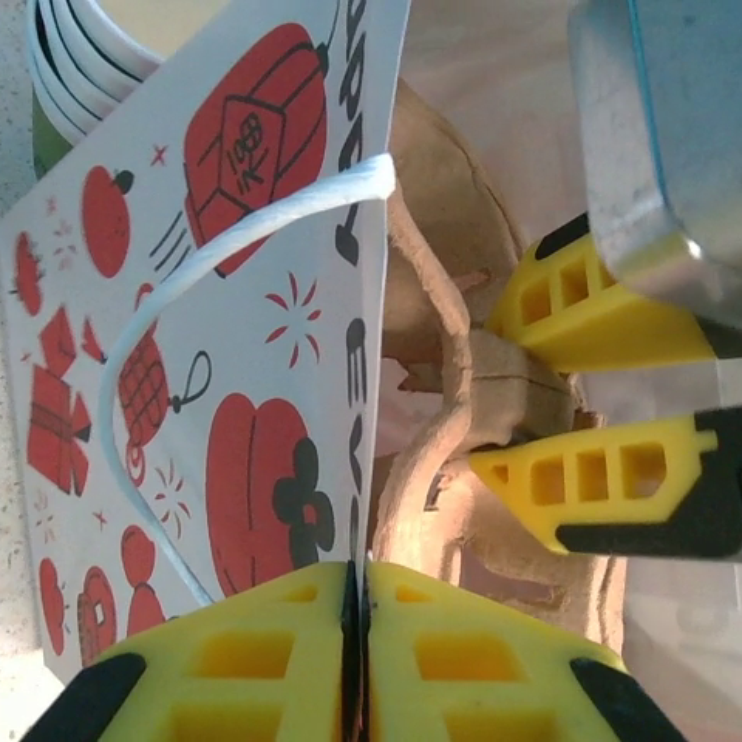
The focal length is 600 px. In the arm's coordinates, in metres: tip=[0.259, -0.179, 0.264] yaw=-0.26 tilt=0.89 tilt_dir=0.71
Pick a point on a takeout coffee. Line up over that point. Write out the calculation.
Takeout coffee: pixel (54, 108)
Where the gripper would land: (136, 544)
Error right in the image ≈ -0.040 m
Error up in the image ≈ 0.157 m
Image right, in the arm's axes = (cos(yaw), sin(yaw)) = (cos(-0.26), sin(-0.26)) = (0.966, -0.257)
Image up, in the arm's axes = (-sin(yaw), cos(yaw)) = (0.257, 0.966)
Move = error right * image right + error up * image up = -0.040 * (0.966, -0.257) + 0.157 * (0.257, 0.966) = (0.002, 0.162) m
Target = tip + move = (0.259, -0.179) + (0.002, 0.162) = (0.261, -0.017) m
Length of the move = sqrt(0.002^2 + 0.162^2) = 0.162 m
Lined up to begin with (within 0.02 m)? 0.162 >= 0.02, so no
